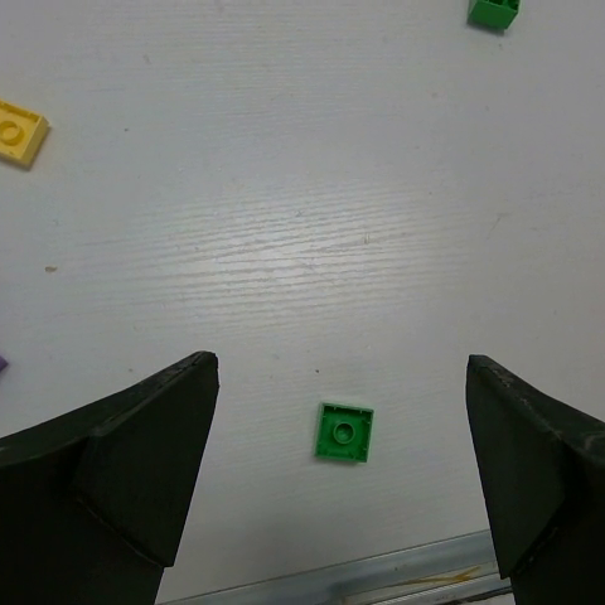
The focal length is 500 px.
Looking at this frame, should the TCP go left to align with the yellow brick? yes
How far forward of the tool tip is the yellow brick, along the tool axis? roughly 19.2 centimetres
